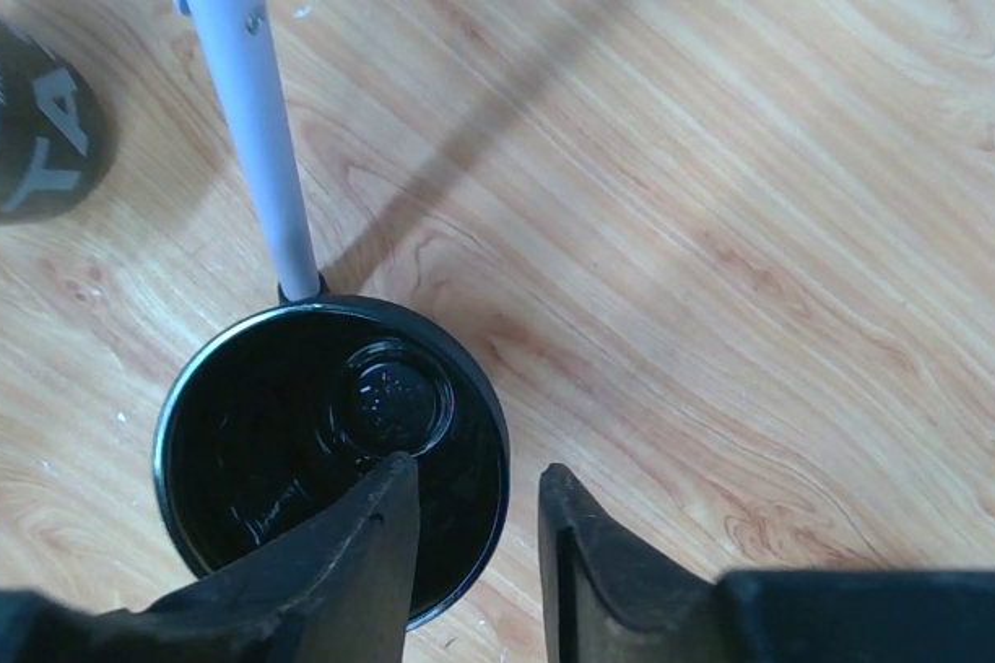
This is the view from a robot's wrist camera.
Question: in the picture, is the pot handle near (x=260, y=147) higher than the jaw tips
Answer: Yes.

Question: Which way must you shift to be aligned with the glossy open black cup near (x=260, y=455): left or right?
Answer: The glossy open black cup near (x=260, y=455)? left.

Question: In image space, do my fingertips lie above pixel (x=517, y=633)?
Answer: Yes.

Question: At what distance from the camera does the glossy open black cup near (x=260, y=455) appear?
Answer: The depth is 213 millimeters.

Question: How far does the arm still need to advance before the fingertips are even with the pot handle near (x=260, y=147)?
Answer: About 61 millimeters.

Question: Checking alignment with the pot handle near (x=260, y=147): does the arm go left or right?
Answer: Left!

